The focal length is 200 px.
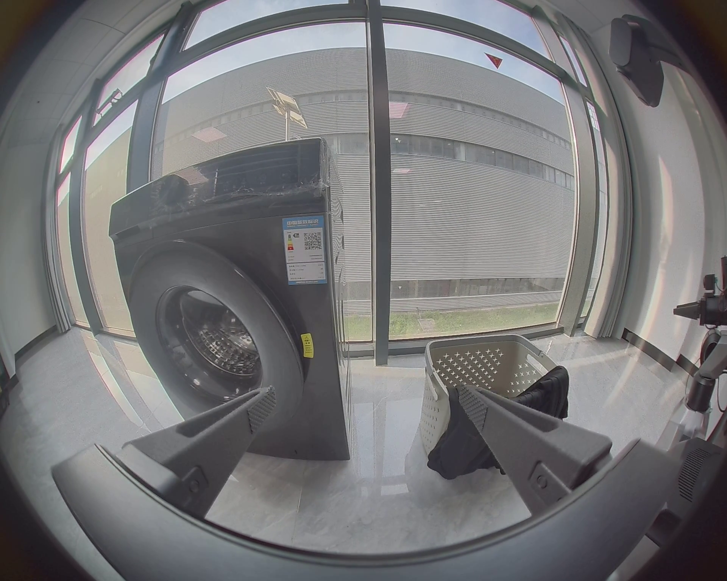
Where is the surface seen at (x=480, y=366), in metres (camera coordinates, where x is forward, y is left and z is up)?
(0.606, -0.415, -0.268)

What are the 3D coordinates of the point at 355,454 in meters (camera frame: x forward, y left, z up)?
(0.537, 0.024, -0.545)

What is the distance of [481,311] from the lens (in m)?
1.101

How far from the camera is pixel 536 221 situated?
36.70 inches

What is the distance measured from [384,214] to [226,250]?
2.029 ft

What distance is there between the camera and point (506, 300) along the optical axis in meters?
1.086

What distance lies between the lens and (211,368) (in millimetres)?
449

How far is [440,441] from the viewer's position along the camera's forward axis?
37.7cm

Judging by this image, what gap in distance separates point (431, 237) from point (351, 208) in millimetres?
423

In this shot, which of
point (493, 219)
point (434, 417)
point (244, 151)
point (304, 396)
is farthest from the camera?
point (493, 219)

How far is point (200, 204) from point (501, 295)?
55.61 inches

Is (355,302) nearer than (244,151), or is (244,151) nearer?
(244,151)

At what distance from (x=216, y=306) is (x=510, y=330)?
5.102 feet

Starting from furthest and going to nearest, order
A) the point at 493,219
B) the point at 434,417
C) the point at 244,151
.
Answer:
the point at 493,219 > the point at 434,417 > the point at 244,151

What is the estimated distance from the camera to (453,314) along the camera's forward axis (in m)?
1.096

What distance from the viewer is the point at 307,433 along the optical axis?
0.447m

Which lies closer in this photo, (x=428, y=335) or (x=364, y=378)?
(x=364, y=378)

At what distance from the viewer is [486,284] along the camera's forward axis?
1.045m

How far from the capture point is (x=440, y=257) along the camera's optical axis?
98.9 cm

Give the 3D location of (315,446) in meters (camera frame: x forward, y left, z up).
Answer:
(0.469, 0.135, -0.450)

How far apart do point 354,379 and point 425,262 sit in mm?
692

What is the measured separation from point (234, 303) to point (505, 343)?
77.9 centimetres

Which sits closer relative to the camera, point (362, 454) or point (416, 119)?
point (362, 454)
